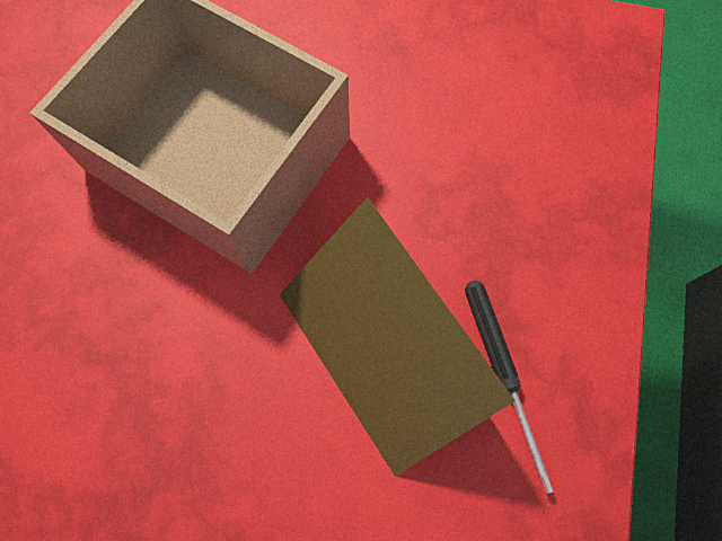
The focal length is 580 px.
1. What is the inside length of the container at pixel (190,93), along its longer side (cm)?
14.3
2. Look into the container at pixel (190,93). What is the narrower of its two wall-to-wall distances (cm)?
11.9
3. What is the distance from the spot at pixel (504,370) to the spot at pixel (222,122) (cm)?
27.6
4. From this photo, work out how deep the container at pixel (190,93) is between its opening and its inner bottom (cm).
7.1
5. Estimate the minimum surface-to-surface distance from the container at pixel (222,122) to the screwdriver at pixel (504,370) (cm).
13.4
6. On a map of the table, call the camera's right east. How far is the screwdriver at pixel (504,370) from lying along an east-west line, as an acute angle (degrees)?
73
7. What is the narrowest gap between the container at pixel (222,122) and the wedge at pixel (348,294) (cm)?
2.5
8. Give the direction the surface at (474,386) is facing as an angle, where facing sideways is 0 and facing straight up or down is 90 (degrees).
45
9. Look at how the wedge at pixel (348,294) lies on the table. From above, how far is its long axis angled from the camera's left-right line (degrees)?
57
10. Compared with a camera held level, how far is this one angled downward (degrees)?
72
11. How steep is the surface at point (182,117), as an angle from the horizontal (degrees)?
0
